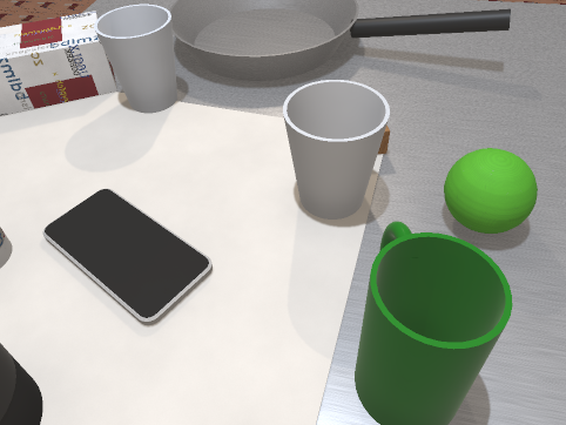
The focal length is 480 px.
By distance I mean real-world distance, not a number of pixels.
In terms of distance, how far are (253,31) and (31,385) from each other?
1.642ft

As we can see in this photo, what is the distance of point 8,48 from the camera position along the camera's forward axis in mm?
496

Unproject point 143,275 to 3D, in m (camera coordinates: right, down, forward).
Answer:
(-0.104, 0.047, 0.361)

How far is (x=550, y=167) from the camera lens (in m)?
0.440

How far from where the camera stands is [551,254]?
1.226 feet

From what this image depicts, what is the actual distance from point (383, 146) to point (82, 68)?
1.102ft

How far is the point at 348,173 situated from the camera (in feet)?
1.165

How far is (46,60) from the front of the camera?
49.7 cm

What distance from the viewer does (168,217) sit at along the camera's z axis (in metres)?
0.411

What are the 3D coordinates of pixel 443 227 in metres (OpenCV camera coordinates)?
(0.132, 0.012, 0.396)

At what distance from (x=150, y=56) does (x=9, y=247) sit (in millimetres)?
217

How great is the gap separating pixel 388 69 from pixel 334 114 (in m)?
0.206

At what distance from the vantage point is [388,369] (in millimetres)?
246

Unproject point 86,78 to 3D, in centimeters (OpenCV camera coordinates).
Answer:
(-22.0, -15.0, 52.5)

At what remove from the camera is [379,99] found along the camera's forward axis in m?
0.361

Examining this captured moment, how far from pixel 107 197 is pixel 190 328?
0.152 meters

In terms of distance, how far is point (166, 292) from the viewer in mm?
350

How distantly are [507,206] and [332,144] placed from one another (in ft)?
0.441
